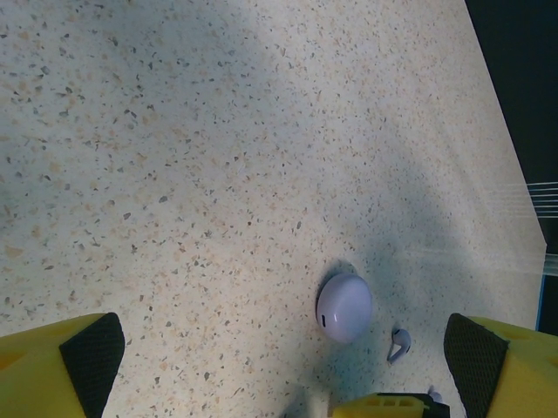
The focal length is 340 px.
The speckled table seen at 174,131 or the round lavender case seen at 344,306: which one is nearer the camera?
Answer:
The speckled table
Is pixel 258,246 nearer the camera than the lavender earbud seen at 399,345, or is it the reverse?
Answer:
Pixel 258,246
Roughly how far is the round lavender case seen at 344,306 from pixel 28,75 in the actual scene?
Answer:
8.2in
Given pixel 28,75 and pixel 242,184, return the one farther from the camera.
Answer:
Pixel 242,184
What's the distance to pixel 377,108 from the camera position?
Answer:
11.5in
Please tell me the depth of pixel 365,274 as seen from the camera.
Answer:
11.1in
